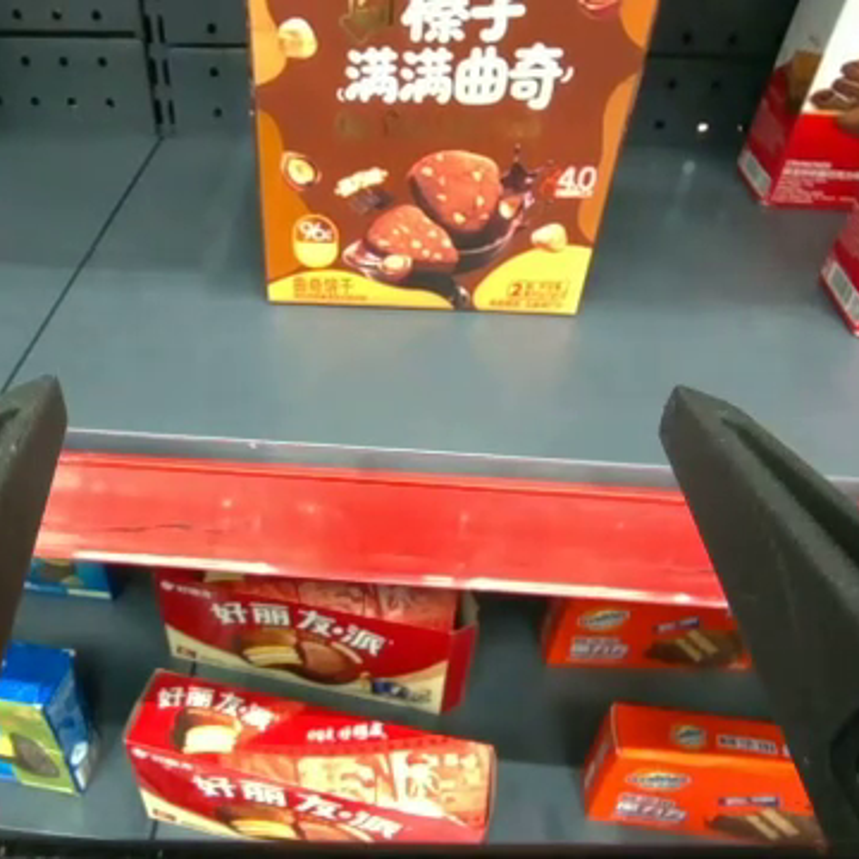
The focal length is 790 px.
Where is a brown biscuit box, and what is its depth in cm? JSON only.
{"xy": [442, 106], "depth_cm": 27.4}
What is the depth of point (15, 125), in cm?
49.7
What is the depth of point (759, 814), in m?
0.536
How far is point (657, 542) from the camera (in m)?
0.274
